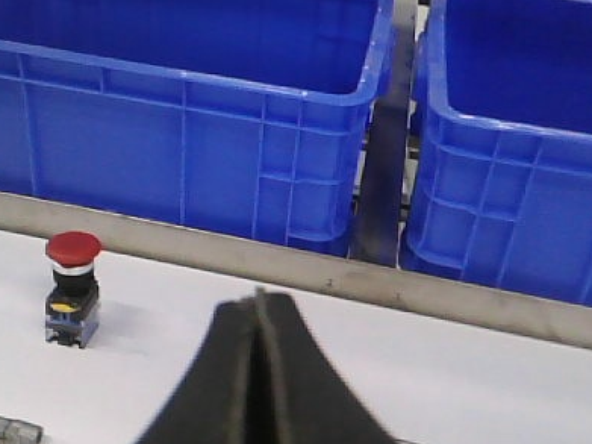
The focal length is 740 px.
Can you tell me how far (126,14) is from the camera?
32.88 inches

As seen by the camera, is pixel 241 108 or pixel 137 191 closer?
pixel 241 108

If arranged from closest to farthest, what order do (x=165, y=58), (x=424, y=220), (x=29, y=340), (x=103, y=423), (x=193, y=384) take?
(x=193, y=384)
(x=103, y=423)
(x=29, y=340)
(x=424, y=220)
(x=165, y=58)

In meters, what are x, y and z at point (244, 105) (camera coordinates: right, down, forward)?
(-0.039, -0.088, 0.555)

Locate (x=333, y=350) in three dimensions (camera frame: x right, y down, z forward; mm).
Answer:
(27, 94, 562)

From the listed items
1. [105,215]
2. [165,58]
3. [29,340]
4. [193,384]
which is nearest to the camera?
[193,384]

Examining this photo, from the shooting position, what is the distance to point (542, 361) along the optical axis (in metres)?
0.578

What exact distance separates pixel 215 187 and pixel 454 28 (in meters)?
0.321

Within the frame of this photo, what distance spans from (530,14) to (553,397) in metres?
0.383

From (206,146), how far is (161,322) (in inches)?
5.52

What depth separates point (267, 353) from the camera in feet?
0.315

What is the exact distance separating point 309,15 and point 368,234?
0.953 feet

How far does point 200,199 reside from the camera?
0.618 m

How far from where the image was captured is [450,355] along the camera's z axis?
1.875 ft

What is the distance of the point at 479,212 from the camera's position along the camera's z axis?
567 mm

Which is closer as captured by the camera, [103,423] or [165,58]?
[103,423]

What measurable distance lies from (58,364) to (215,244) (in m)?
0.166

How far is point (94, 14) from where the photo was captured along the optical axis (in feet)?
2.760

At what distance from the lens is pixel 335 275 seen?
2.023ft

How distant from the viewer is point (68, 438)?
1.514 ft

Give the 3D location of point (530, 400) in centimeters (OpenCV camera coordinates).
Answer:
(16.1, 12.2, 54.0)

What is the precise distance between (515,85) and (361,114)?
299 millimetres
